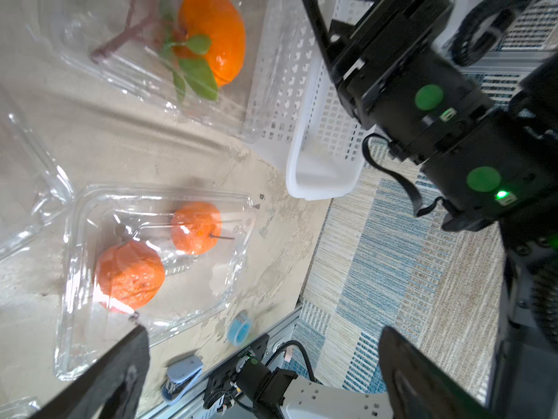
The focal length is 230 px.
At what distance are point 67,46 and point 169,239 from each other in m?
0.176

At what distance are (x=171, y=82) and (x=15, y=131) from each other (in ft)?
0.376

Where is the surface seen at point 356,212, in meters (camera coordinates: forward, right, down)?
(0.705, 0.227, 0.008)

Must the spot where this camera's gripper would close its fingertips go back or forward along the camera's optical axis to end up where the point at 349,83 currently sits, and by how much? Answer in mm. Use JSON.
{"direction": "forward", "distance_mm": 69}

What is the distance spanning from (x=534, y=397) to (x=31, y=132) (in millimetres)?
402

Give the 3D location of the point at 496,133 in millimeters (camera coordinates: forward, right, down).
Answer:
(152, 134, -44)

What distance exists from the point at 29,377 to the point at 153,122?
8.91 inches

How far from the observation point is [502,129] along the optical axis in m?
0.151

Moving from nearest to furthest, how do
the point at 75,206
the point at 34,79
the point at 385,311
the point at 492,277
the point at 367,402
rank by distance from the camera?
the point at 34,79, the point at 75,206, the point at 367,402, the point at 492,277, the point at 385,311

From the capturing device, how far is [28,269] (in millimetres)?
162

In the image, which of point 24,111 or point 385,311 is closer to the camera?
point 24,111

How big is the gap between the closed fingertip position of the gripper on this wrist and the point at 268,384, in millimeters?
451

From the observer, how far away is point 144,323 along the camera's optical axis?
26.7 centimetres

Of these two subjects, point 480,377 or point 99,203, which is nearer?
point 99,203

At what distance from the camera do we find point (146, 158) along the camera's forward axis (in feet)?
0.684

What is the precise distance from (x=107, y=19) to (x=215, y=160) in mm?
148

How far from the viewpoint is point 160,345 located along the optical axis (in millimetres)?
300

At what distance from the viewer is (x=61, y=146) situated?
0.511 ft

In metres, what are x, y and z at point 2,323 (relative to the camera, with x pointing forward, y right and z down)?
(0.159, -0.201, 0.078)

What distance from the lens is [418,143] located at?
0.171 metres

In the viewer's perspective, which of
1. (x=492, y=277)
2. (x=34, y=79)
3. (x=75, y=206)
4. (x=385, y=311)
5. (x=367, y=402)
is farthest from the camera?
(x=385, y=311)

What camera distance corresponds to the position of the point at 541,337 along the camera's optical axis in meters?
0.172

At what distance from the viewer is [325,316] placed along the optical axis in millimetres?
745

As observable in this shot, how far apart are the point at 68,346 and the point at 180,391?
0.184 m

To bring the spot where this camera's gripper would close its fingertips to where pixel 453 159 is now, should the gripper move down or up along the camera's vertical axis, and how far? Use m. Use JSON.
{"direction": "up", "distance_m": 0.080}

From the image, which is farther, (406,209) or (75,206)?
(406,209)

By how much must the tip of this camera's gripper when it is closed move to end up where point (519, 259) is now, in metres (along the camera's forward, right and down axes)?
(0.061, 0.157, -0.019)
